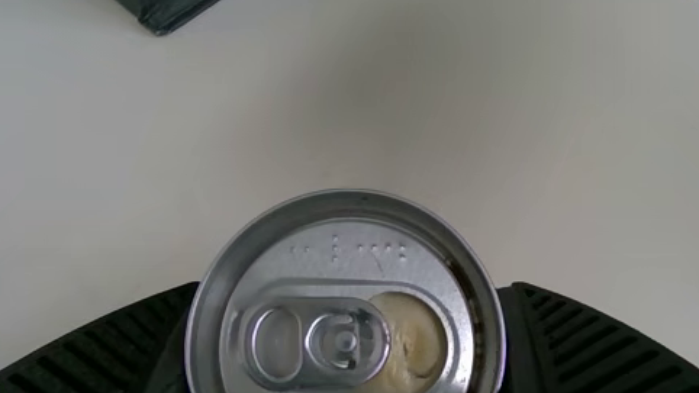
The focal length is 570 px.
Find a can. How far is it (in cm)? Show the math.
Position in the image: (345, 331)
Endpoints: (186, 350), (503, 350)
Size in the image = 503 - 186 = 317 px
Real size: about 5.6 cm
Distance from the camera = focal length * real size / size in the image = 570 * 5.6 / 317 = 10.1 cm
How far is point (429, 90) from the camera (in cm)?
33.9
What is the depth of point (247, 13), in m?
0.35
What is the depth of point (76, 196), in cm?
30.4
